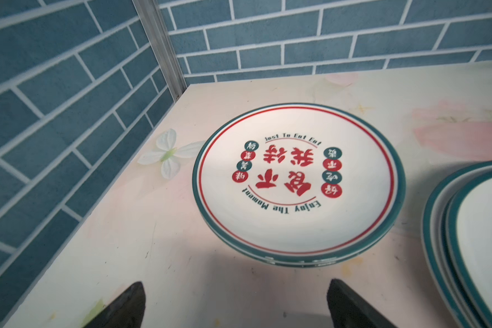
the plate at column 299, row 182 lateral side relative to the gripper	right
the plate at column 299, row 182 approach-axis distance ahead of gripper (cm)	11.2
